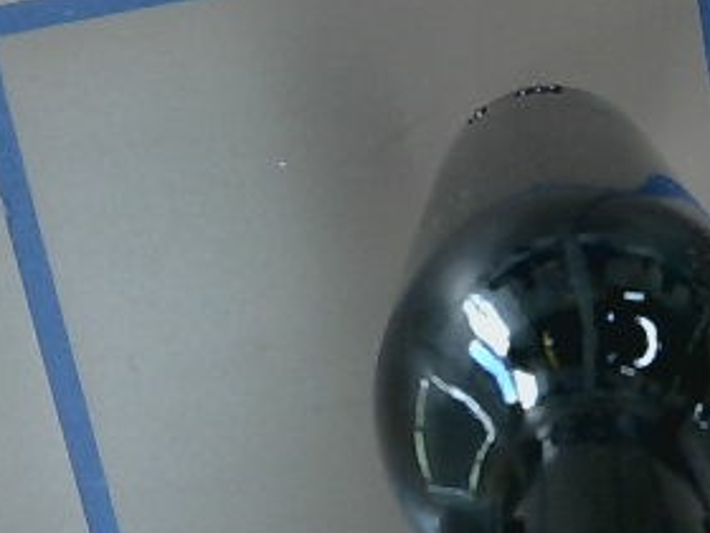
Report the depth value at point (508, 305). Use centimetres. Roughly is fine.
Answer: 19 cm or so.
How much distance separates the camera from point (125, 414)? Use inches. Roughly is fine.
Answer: 17 in or so.
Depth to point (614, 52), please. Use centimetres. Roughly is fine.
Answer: About 39 cm from the camera.
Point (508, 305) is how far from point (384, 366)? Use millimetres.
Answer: Roughly 28 mm.
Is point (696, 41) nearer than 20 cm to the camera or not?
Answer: no
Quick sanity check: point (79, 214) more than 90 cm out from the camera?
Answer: no
